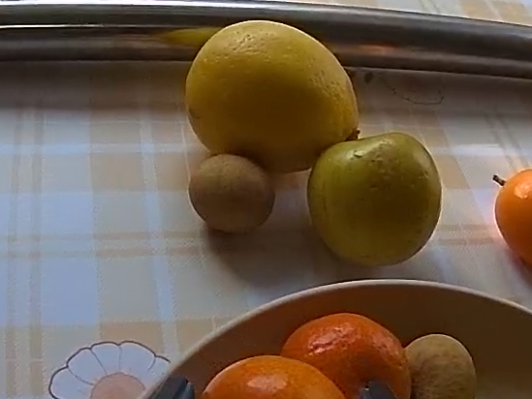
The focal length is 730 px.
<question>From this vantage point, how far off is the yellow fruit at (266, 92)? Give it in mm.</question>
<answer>It's about 245 mm away.</answer>
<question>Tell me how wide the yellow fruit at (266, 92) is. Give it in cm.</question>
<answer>Close to 6.3 cm.</answer>
